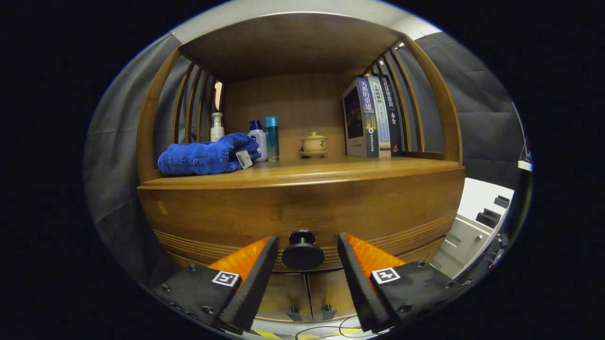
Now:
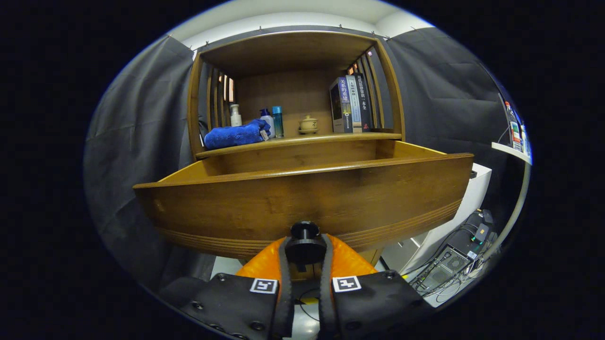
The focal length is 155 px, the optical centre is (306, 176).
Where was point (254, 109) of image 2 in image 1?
[244, 121]
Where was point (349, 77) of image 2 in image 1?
[372, 79]
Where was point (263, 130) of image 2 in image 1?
[242, 151]
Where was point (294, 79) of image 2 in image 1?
[297, 83]
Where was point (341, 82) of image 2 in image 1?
[362, 84]
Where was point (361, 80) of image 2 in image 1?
[387, 84]
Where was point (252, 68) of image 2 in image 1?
[244, 67]
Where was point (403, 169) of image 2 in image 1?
moved
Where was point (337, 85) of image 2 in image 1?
[356, 88]
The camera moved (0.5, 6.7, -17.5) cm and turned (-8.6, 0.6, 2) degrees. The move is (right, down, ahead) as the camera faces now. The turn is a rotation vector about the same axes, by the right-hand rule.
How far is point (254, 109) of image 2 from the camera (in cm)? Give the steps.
In image 1: (244, 121)
Lens distortion: too large to triangulate
Depth ≈ 61.9 cm
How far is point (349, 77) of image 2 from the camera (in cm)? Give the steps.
In image 1: (372, 79)
Lens distortion: too large to triangulate
Depth ≈ 42.8 cm
